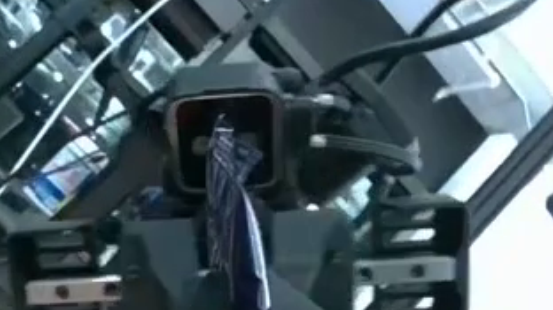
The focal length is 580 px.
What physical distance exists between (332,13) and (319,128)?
3490 millimetres

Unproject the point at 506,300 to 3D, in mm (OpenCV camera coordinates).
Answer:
(1238, 803, 3309)

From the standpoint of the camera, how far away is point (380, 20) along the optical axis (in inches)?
147.44

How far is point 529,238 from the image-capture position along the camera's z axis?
334.1cm

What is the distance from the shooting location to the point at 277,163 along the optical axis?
0.241 m

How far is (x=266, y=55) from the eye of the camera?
361.0 centimetres

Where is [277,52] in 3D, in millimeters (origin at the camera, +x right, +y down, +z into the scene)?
(-11, -614, 3569)

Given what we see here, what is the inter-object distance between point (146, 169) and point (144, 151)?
0.020 meters

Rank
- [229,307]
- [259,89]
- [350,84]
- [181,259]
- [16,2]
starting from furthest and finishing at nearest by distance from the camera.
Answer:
[16,2]
[350,84]
[259,89]
[181,259]
[229,307]

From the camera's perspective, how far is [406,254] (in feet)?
0.793

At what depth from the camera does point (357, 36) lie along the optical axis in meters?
3.699

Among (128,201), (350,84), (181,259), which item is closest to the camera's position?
(181,259)

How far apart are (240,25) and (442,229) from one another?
10.947 feet

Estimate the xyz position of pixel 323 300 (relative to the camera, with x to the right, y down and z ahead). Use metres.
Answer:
(0.017, 0.053, 0.212)

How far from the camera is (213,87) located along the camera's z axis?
232 millimetres

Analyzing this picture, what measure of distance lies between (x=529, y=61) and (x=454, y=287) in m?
3.342

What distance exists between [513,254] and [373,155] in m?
3.351

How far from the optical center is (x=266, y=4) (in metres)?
3.490

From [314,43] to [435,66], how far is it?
0.749 metres

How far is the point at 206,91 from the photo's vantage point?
22.9 cm

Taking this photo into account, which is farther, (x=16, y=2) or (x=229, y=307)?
(x=16, y=2)

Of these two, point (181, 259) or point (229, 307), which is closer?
point (229, 307)

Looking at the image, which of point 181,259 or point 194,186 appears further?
point 194,186
